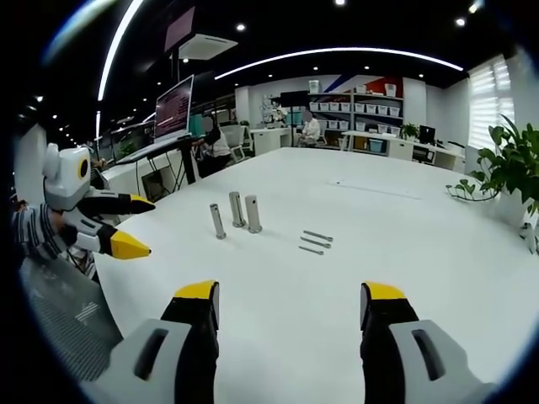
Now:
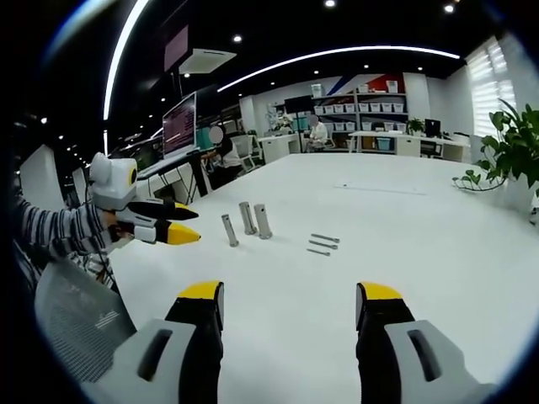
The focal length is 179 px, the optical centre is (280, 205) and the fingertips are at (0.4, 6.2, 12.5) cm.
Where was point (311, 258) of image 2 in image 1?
[303, 256]
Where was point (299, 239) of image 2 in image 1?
[291, 235]
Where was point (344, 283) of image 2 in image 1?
[339, 283]
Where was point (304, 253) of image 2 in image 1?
[296, 250]
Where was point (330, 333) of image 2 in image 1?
[325, 335]
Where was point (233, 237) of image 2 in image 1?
[221, 229]
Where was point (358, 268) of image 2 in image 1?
[353, 267]
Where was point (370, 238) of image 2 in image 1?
[364, 238]
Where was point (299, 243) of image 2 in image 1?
[291, 239]
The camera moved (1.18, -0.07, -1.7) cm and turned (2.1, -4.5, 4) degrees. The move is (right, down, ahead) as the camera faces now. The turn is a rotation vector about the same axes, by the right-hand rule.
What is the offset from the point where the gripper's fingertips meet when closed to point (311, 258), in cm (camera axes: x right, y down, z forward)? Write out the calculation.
In image 1: (303, 256)
Lens distortion: small
Corrected for the turn = (303, 256) rotated by (-2.1, 4.5, -4) degrees = (322, 262)
Parallax in x = 322 − 311 = 11 px
Pixels from centre = 322 − 280 = 42 px
Depth = (focal length × move right − pixels from centre × move ahead) ÷ parallax = (179 × 1.18 − 42 × (-1.7)) ÷ 11 = (211.22 − (-71.4)) ÷ 11 = 282.62 ÷ 11 = 25.7 cm
Right of the camera ≈ 4.7 cm
Down from the camera ≈ 7.8 cm
From the fingertips = (right, down, depth) − fingertips = (4.7, 7.8, 25.7) − (0.4, 6.2, 12.5) = (4.3, 1.6, 13.2) cm
Would closing now pinch that exact spot? no
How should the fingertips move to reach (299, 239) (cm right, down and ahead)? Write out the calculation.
In image 1: (291, 235)
Lens distortion: small
Corrected for the turn = (291, 235) rotated by (-2.1, 4.5, -4) degrees = (308, 241)
Parallax in x = 308 − 299 = 9 px, too small to triangulate
Depth ≈ 31.5 cm
Right of the camera = (x − centre x) × depth ÷ focal length = (299 − 280) × 31.5 ÷ 179 = 3.3 cm
Down from the camera = (y − centre y) × depth ÷ focal length = (239 − 205) × 31.5 ÷ 179 = 6.0 cm
From the fingertips = (right, down, depth) − fingertips = (3.3, 6.0, 31.5) − (0.4, 6.2, 12.5) = (2.9, -0.2, 19.0) cm
Would closing now pinch that exact spot? no
